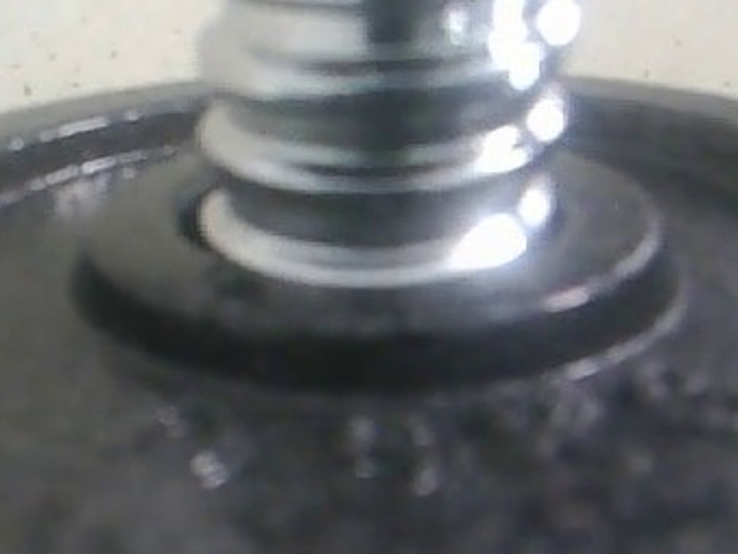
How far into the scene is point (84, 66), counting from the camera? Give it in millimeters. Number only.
195
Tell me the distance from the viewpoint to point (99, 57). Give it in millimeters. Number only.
195
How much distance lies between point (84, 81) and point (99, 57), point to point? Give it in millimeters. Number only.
5
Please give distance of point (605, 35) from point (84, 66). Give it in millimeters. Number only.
100
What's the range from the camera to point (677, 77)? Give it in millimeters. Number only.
215
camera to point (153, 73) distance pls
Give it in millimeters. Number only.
198
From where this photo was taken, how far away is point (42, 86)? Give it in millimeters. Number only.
193
